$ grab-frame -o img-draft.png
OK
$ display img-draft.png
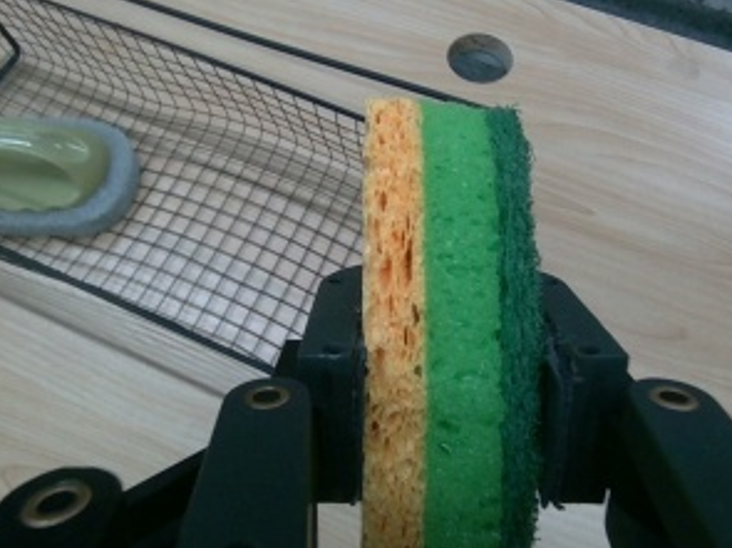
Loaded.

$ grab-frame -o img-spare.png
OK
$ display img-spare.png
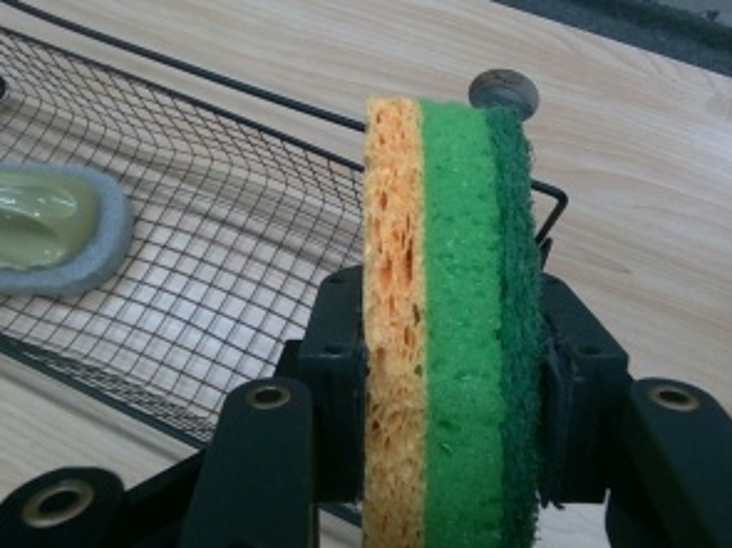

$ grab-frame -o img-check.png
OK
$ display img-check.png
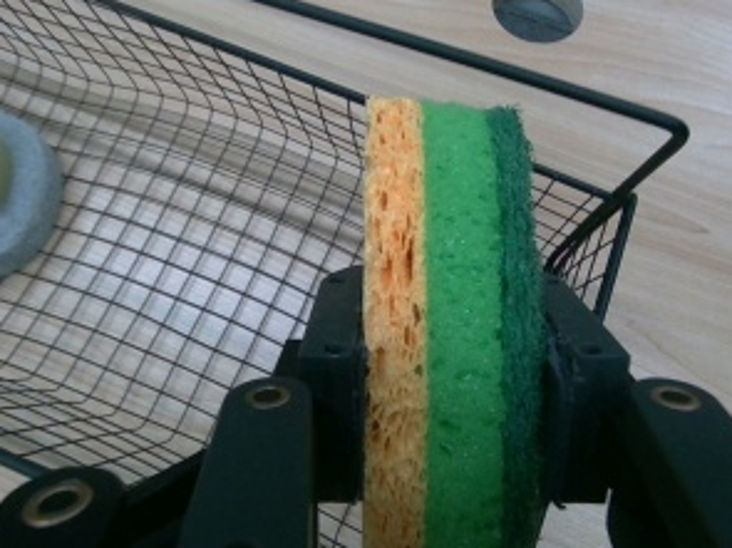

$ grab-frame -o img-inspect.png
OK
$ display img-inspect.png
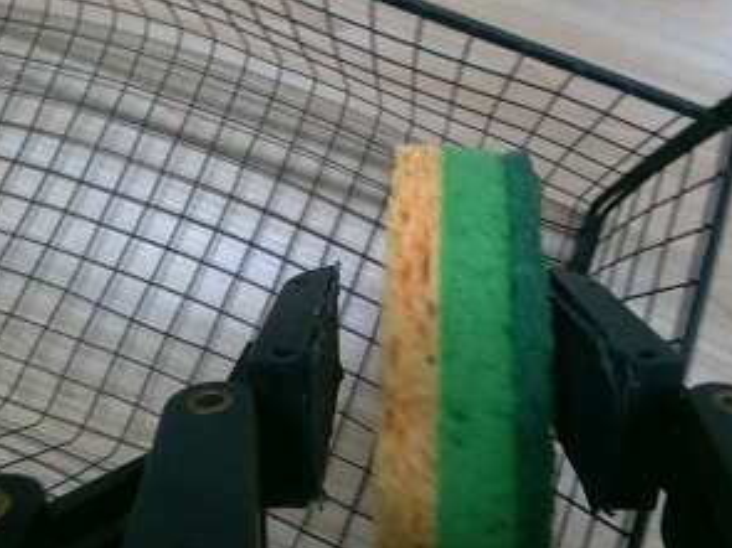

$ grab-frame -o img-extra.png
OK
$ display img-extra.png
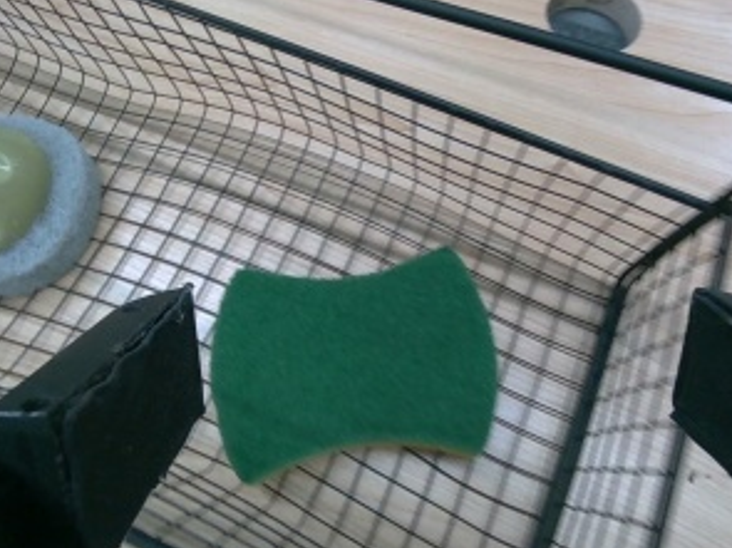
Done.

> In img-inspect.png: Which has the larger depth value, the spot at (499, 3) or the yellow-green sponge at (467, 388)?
spot at (499, 3)
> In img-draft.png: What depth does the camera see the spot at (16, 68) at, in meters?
0.409
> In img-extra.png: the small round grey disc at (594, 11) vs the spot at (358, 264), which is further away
small round grey disc at (594, 11)
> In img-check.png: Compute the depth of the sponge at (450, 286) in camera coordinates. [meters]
0.078
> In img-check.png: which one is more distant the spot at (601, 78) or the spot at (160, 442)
spot at (601, 78)
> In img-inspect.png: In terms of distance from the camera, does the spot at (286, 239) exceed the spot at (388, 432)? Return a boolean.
True
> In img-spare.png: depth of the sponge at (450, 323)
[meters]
0.077
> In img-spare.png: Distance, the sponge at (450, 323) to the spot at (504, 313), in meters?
0.008
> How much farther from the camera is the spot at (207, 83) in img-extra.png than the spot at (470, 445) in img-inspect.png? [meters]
0.193
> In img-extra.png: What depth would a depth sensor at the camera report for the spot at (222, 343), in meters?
0.213
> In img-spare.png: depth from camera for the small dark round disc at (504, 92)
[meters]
0.376
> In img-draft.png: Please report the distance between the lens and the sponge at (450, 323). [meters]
0.077
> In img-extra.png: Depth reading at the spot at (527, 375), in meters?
0.210
